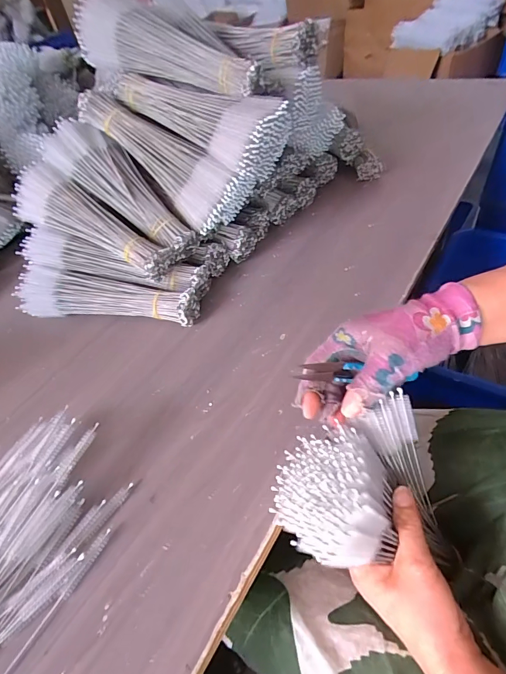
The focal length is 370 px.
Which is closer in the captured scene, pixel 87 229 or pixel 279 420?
pixel 279 420

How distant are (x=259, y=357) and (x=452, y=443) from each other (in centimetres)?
22.1

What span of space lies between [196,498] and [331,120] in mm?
573

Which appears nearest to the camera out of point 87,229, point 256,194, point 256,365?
point 256,365

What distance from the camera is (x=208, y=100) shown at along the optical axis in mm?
471

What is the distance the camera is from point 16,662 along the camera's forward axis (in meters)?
0.264

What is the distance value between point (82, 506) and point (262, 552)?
160mm

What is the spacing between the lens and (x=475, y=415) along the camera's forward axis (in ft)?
1.300

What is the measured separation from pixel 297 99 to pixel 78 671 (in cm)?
63.7

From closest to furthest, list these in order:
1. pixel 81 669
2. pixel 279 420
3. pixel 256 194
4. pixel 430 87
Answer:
1. pixel 81 669
2. pixel 279 420
3. pixel 256 194
4. pixel 430 87

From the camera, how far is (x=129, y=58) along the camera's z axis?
48.8 cm

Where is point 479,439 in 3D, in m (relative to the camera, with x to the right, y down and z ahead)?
(0.232, 0.105, 0.382)

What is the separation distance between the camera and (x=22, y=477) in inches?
12.54

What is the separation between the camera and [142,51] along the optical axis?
476mm

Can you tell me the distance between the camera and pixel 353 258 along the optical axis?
1.658 feet

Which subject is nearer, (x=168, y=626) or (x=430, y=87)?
(x=168, y=626)

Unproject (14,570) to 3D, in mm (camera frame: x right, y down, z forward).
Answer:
(-185, 181, 288)

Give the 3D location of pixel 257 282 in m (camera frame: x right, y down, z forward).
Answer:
(0.006, -0.074, 0.506)

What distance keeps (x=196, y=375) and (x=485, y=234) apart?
72.3cm

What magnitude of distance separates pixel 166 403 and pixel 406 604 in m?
0.269

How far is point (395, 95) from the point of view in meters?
0.881

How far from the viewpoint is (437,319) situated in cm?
28.3

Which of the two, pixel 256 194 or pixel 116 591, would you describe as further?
pixel 256 194
